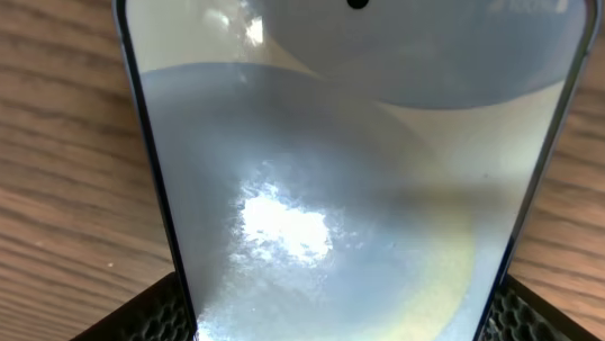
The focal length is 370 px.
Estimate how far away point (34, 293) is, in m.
0.11
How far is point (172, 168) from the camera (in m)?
0.07
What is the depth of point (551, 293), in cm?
9.8
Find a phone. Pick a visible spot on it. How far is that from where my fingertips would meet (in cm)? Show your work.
Where the fingertips would meet: pixel (324, 294), depth ≈ 9.5 cm
Phone: pixel (353, 87), depth ≈ 6.3 cm
Ahead = object depth − fingertip depth = 6.3 − 9.5 = -3.2 cm
Right of the fingertips ≈ 0.5 cm
Down from the fingertips ≈ -4.7 cm
Straight-line distance = √(ahead² + right² + down²) = √((-3.2)² + 0.5² + (-4.7)²) = 5.7 cm
